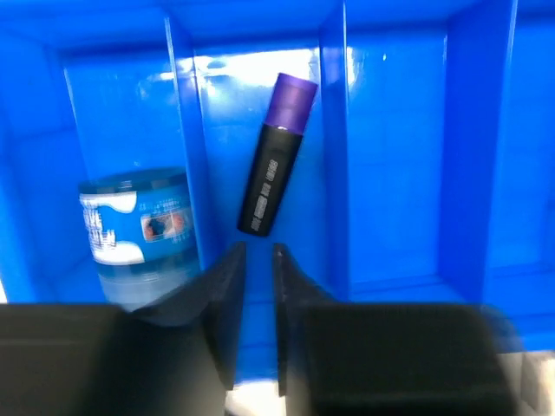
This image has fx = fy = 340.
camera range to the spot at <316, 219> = 24cm.
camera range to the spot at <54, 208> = 19cm.
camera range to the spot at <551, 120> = 23cm.
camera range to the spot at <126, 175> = 21cm.
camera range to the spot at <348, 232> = 20cm.
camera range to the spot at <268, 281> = 25cm.
